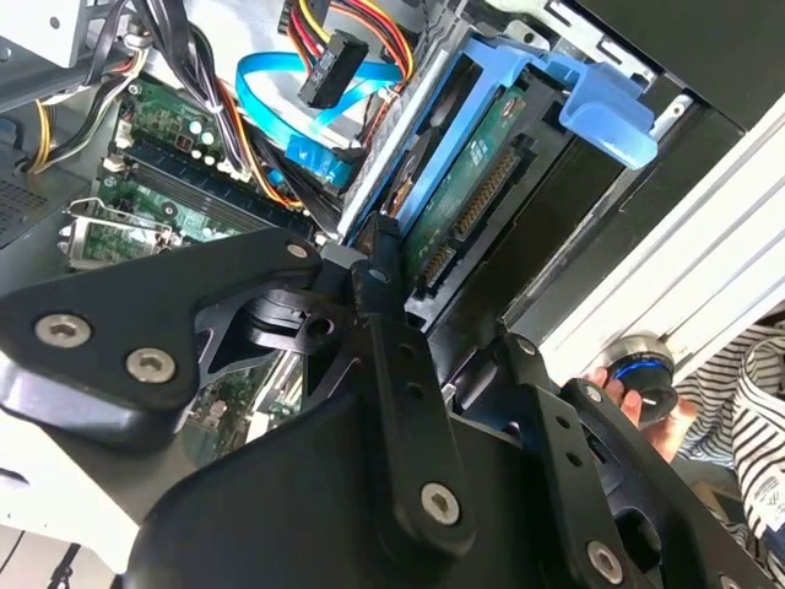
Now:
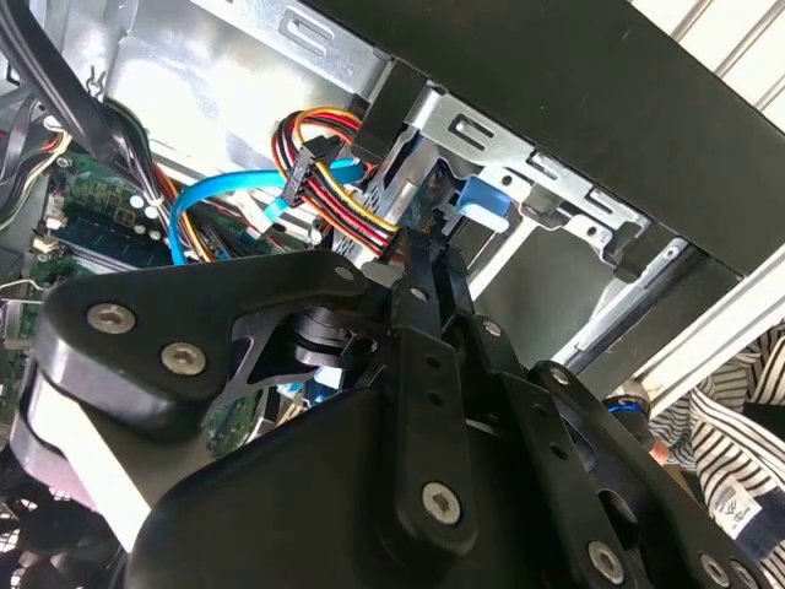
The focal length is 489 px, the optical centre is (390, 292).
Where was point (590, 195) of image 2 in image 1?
[601, 45]
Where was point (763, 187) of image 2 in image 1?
[761, 32]
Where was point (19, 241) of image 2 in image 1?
[88, 168]
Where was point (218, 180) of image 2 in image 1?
[277, 58]
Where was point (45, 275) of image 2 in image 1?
[111, 198]
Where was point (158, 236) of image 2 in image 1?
[212, 161]
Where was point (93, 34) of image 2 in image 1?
out of view
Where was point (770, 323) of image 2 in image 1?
out of view
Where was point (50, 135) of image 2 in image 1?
[127, 58]
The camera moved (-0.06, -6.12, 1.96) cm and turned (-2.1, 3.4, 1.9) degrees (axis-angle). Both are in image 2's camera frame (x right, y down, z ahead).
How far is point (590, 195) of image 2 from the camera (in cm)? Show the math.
Same point in image 1: (601, 45)
Lens distortion: small
Corrected for the turn = (601, 45) rotated by (2.1, -3.4, -1.9) degrees = (563, 22)
Shift in y = 22 - 195 = -173 px
Pixels from centre = 22 - 292 = -270 px
Depth = (focal length · move down - pixels from centre · move ahead) / shift = (489 · (-6.12) - (-270) · 1.96) / (-173) = (-2992.68 - (-529.2)) / (-173) = -2463.48 / (-173) = 14.2 cm
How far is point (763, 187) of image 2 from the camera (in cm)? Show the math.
Same point in image 1: (761, 32)
Lens distortion: small
Corrected for the turn = (761, 32) rotated by (2.1, -3.4, -1.9) degrees = (715, 8)
Shift in y = 8 - 187 = -179 px
Pixels from centre = 8 - 292 = -284 px
Depth = (focal length · move down - pixels from centre · move ahead) / shift = (489 · (-6.12) - (-284) · 1.96) / (-179) = (-2992.68 - (-556.64)) / (-179) = -2436.04 / (-179) = 13.6 cm
